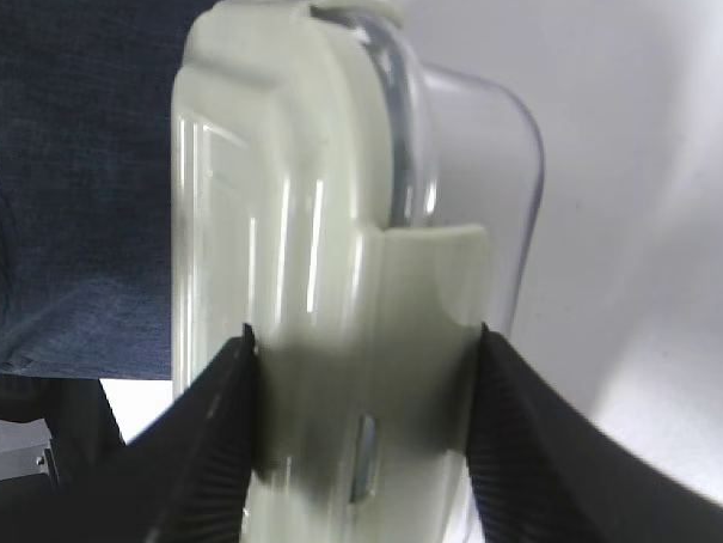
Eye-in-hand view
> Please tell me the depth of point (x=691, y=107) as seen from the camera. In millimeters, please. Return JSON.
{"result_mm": 117}
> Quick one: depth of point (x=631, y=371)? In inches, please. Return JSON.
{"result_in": 5.1}
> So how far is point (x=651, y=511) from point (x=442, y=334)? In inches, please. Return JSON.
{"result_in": 1.5}
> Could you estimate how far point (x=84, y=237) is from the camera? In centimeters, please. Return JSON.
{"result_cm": 18.0}
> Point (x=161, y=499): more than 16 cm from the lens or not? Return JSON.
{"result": false}
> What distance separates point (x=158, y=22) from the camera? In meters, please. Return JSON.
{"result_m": 0.180}
